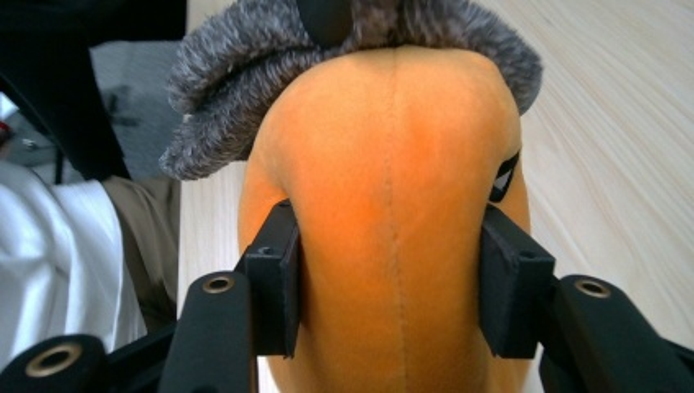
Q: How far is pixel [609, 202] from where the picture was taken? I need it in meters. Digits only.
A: 0.225
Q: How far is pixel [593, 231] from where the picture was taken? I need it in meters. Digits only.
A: 0.213
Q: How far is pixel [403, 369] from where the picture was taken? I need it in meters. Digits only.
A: 0.079
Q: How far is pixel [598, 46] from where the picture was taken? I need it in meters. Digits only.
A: 0.319
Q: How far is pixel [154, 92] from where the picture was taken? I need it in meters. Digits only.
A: 1.319
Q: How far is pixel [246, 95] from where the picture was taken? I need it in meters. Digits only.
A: 0.119
